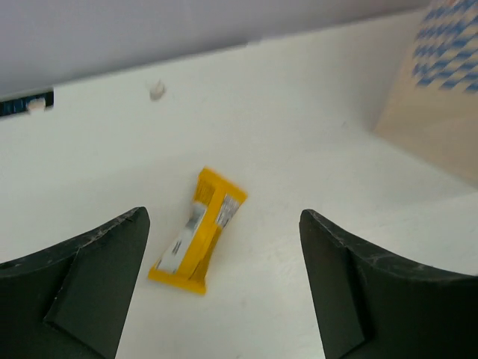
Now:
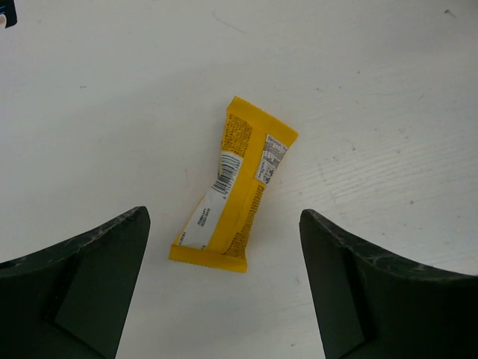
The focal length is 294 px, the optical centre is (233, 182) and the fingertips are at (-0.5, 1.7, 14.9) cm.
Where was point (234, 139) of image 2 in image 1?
[202, 194]
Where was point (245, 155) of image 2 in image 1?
[209, 205]
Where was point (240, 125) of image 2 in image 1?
[207, 185]
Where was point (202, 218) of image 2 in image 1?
[175, 249]
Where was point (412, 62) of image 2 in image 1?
[324, 152]
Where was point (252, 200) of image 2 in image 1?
[211, 238]
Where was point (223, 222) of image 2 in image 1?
[190, 253]
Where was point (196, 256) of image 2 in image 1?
[168, 277]
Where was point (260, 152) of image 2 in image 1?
[220, 205]
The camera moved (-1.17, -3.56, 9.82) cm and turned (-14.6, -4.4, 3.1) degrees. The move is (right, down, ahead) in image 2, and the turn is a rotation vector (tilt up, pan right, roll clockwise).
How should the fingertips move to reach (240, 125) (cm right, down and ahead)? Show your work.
Match in image 1: (207, 185)
Lens distortion: small
With the camera's turn undone = (207, 185) rotated by (14.6, 4.4, -3.1) degrees = (227, 110)
Parallax in y = 110 − 125 = -15 px
Pixels from centre = 110 − 182 = -72 px
Depth = (focal length × move down − pixels from centre × move ahead) / parallax = (294 × (-3.56) − (-72) × 9.82) / (-15) = (-1046.64 − (-707.04)) / (-15) = -339.6 / (-15) = 22.6 cm
Right of the camera = (x − centre x) × depth / focal length = (240 − 233) × 22.6 / 294 = 0.5 cm
Down from the camera = (y − centre y) × depth / focal length = (125 − 182) × 22.6 / 294 = -4.4 cm
From the fingertips = (right, down, depth) − fingertips = (0.5, -4.4, 22.6) − (-0.5, 1.7, 14.9) = (1.0, -6.1, 7.7) cm
Between the fingers? no
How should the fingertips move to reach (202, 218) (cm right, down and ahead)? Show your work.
Match in image 1: (175, 249)
Lens distortion: small
With the camera's turn undone = (175, 249) rotated by (14.6, 4.4, -3.1) degrees = (201, 175)
Parallax in y = 175 − 218 = -43 px
Pixels from centre = 175 − 182 = -7 px
Depth = (focal length × move down − pixels from centre × move ahead) / parallax = (294 × (-3.56) − (-7) × 9.82) / (-43) = (-1046.64 − (-68.74)) / (-43) = -977.9 / (-43) = 22.7 cm
Right of the camera = (x − centre x) × depth / focal length = (202 − 233) × 22.7 / 294 = -2.4 cm
Down from the camera = (y − centre y) × depth / focal length = (218 − 182) × 22.7 / 294 = 2.8 cm
From the fingertips = (right, down, depth) − fingertips = (-2.4, 2.8, 22.7) − (-0.5, 1.7, 14.9) = (-1.9, 1.1, 7.8) cm
Between the fingers? no
